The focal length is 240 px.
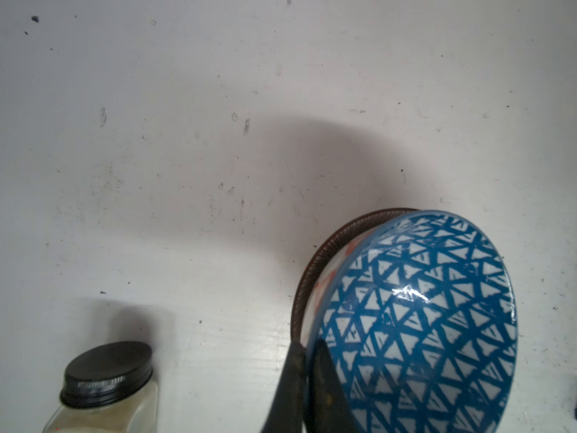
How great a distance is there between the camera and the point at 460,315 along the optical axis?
13.5cm

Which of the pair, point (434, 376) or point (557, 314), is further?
point (557, 314)

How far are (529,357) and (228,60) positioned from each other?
1.047 feet

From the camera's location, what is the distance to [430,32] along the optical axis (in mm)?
180

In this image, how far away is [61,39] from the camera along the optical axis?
0.177m

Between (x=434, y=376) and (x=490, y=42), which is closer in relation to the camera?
(x=434, y=376)

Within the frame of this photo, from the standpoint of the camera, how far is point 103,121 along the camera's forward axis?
0.178 meters

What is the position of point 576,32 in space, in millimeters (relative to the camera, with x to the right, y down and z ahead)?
(242, -144, 182)

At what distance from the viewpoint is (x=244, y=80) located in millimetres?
179

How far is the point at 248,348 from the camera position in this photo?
0.591 feet

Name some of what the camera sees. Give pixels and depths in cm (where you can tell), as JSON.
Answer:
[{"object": "striped bowl", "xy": [308, 277]}, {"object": "blue bowl", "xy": [419, 318], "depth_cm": 14.6}]

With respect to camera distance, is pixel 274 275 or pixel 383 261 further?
pixel 274 275

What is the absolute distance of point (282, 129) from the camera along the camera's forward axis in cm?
17.9

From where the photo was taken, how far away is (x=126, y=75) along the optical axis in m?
0.178

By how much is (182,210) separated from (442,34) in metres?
0.236

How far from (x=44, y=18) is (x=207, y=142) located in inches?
5.24

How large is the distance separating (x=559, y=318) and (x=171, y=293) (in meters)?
0.305

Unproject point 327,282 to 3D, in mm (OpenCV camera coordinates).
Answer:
(15, 23, 93)
